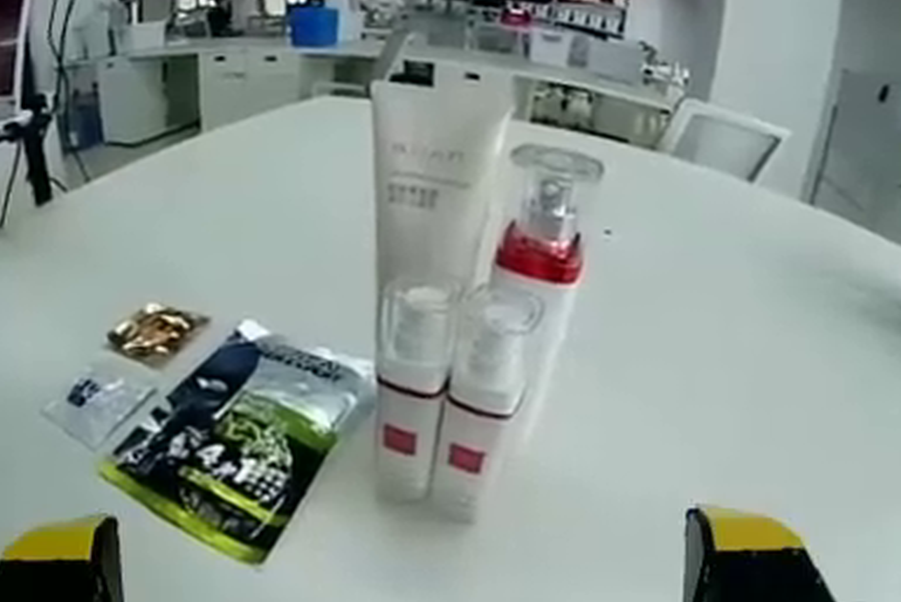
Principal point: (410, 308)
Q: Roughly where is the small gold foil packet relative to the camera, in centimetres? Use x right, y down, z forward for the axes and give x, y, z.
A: (-19.0, 2.3, 34.9)
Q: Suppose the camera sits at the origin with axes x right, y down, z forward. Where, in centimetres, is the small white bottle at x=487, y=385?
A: (3.3, 3.1, 18.2)
